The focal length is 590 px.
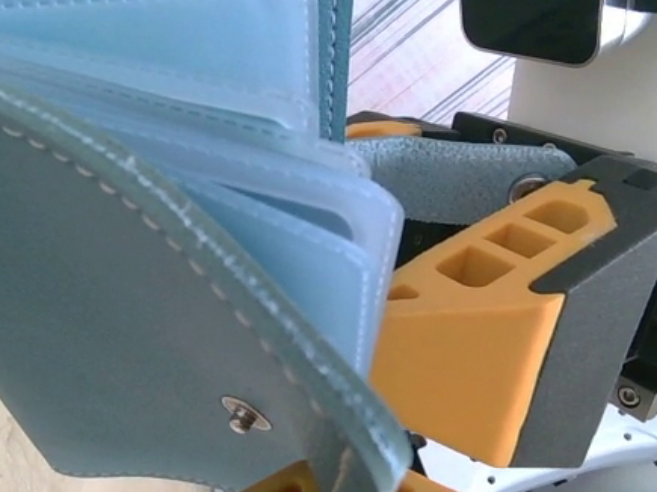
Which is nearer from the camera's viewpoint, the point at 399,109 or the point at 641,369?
the point at 641,369

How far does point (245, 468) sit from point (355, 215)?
2.14 inches

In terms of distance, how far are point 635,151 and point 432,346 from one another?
3.56 inches

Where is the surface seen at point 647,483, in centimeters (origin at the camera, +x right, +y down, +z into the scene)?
(160.2, 119.3, 287.1)

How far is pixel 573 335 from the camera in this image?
101mm

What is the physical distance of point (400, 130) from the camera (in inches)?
6.52

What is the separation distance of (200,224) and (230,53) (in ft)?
0.092

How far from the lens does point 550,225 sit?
12.0cm

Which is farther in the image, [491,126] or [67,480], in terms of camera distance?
[67,480]

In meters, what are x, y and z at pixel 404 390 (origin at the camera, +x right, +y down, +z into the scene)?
(0.013, 0.025, 0.101)

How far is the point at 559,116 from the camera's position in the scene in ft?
0.516

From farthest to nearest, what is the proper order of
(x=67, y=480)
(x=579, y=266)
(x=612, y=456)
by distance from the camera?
(x=612, y=456) → (x=67, y=480) → (x=579, y=266)

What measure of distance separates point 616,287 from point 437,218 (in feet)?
0.200

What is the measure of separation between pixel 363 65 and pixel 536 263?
0.520 m

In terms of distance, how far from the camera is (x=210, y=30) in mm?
79

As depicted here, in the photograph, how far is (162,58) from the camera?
0.259ft

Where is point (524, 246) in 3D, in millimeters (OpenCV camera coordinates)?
(37, 0, 112)

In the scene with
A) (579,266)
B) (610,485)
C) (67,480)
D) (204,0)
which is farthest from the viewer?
(610,485)

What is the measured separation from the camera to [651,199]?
0.381 feet

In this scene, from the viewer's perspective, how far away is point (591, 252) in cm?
10.3

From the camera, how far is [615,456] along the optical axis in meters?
0.412

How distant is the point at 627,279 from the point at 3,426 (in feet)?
1.179

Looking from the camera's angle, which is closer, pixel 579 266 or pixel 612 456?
pixel 579 266
